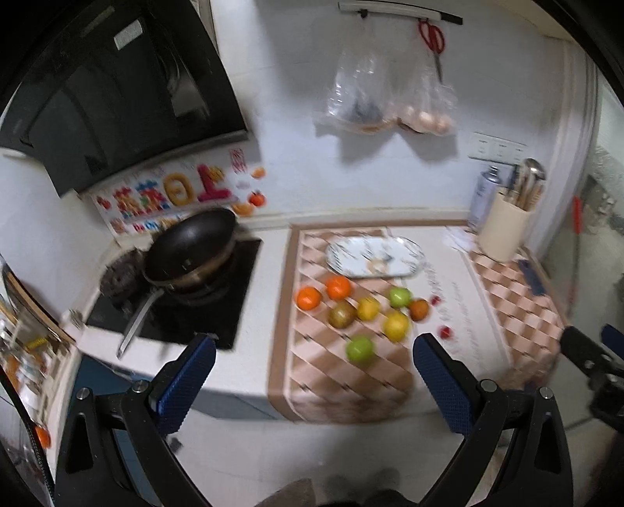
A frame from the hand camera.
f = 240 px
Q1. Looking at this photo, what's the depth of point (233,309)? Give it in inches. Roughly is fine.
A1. 24 inches

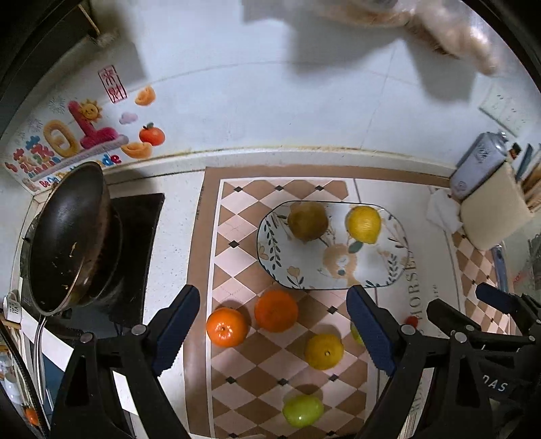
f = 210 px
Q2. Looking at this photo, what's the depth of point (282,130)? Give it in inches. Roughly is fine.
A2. 15 inches

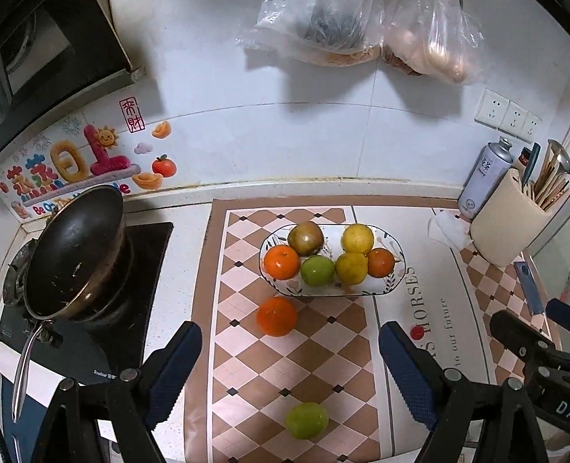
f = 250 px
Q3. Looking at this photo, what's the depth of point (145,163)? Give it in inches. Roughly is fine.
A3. 20 inches

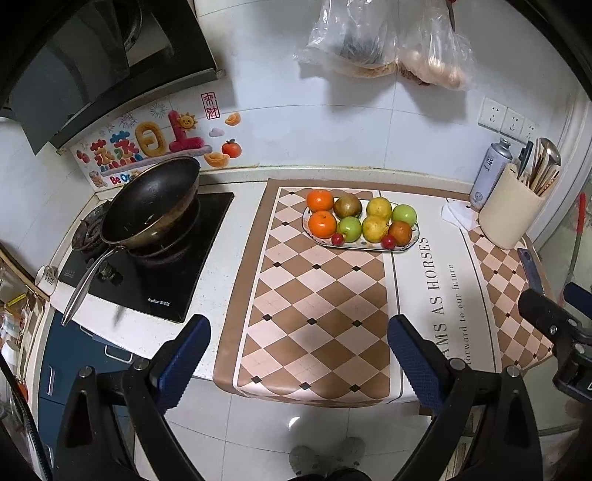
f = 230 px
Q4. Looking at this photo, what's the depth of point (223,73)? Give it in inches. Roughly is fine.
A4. 15 inches

